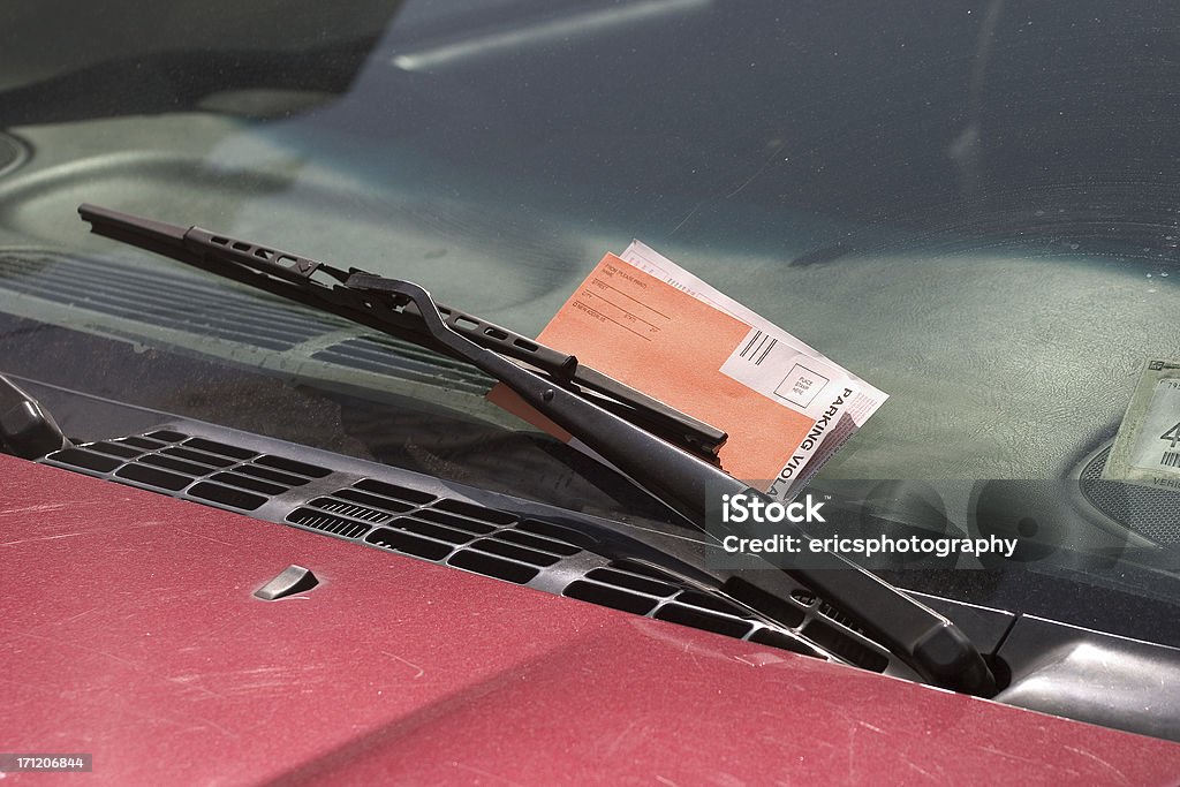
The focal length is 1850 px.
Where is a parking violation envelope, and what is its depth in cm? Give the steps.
Pixel: (702, 368)
Opposite edges: (560, 308), (844, 436)
Size in pixels = √((844 - 560)² + (436 - 308)²) = 312 px
Real size ≈ 18.0 cm
Depth = focal length × real size / size in pixels = 1850 × 18.0 / 312 = 106.7 cm
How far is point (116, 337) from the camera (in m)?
1.205
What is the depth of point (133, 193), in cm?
129.6
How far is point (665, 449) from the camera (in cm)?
101.3
